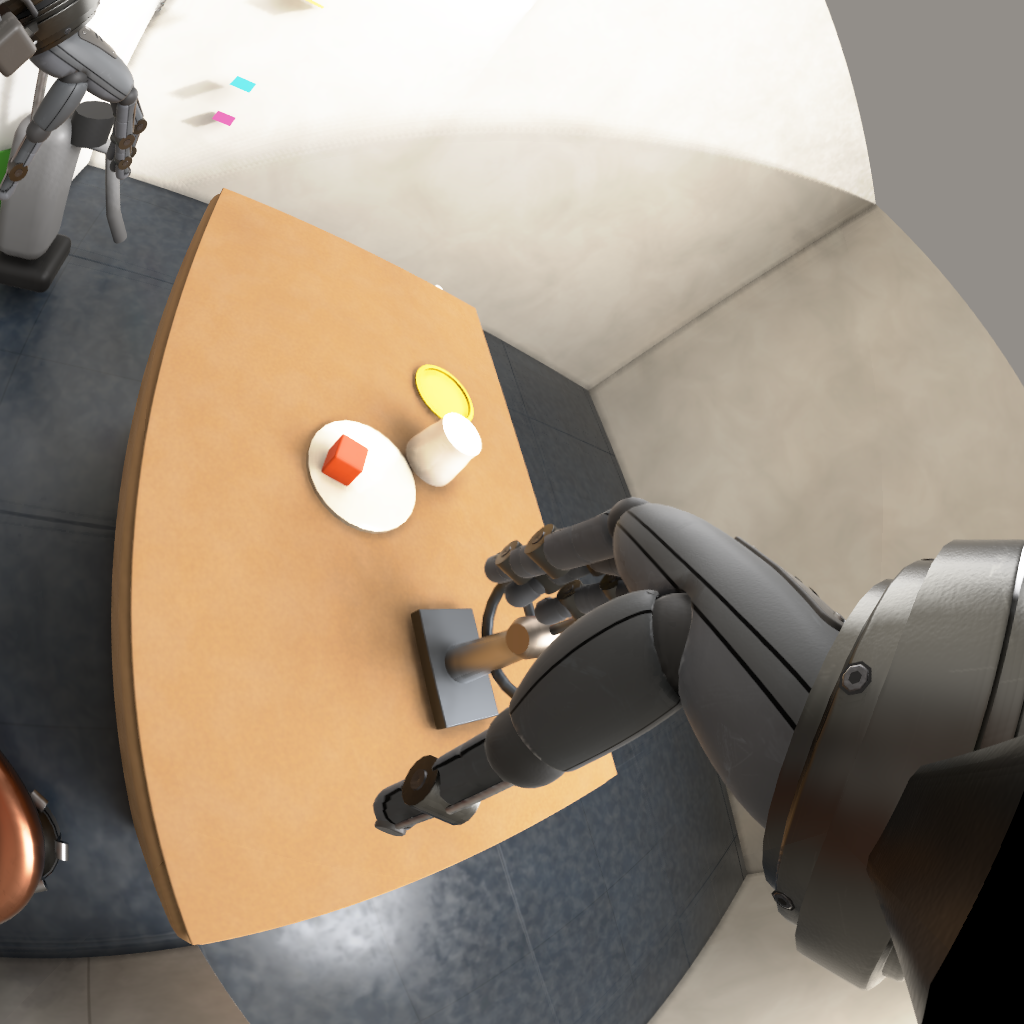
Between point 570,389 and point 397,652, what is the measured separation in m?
2.979

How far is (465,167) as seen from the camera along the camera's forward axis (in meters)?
1.656

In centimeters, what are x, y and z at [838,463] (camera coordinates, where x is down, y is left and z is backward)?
(-27.7, -186.3, -224.0)

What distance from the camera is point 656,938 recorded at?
4.484 feet

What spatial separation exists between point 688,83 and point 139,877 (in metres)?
3.128

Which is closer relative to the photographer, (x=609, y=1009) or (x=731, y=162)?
(x=609, y=1009)

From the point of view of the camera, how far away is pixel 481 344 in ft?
3.032

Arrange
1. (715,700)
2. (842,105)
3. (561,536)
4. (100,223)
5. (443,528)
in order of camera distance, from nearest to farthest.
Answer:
(715,700) → (561,536) → (443,528) → (100,223) → (842,105)

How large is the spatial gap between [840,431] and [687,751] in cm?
200.1

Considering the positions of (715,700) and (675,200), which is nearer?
(715,700)

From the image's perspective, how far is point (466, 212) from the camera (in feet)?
6.169

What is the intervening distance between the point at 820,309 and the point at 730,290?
64.3 cm

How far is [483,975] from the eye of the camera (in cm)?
87.5

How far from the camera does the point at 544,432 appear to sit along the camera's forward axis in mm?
2595

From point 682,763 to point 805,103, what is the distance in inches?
138.27

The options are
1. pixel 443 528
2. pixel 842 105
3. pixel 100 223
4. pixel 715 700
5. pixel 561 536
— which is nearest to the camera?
pixel 715 700

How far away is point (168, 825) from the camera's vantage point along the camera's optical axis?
0.744 ft

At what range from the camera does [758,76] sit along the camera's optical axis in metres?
1.300

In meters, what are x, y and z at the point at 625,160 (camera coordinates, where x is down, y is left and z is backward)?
(-1.656, -0.535, -1.750)

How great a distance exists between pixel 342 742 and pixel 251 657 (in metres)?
0.112

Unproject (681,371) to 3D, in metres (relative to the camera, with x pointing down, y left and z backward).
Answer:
(-0.959, -1.157, -2.986)

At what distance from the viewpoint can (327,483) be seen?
0.484 meters
